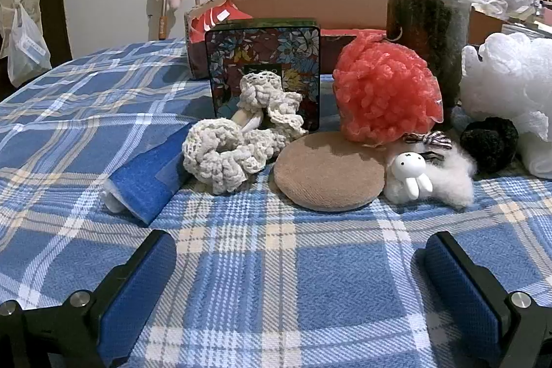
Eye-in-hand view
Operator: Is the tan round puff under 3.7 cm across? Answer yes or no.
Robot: no
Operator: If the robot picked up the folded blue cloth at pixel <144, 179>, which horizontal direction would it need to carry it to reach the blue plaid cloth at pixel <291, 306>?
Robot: right
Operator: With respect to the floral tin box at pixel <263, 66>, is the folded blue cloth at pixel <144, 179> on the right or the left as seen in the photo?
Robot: left
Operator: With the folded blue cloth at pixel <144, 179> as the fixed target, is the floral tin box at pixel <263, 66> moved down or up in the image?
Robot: down
